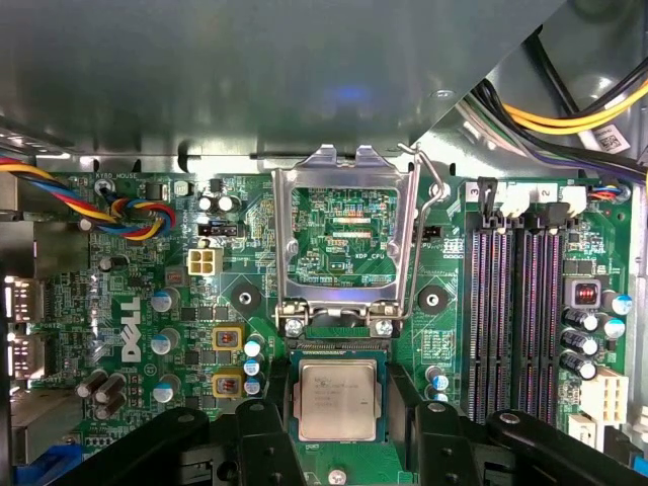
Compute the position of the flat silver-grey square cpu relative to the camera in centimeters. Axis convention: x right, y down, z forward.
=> (0.6, 5.7, 15.6)
